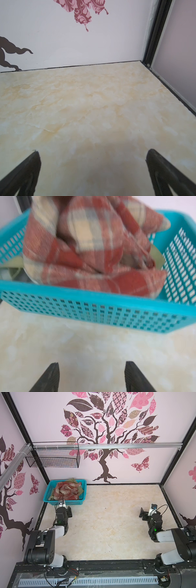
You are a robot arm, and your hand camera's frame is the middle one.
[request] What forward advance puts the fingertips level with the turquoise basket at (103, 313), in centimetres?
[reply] 8.9 centimetres.
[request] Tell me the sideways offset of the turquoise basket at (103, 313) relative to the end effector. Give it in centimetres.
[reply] 2.0 centimetres right.
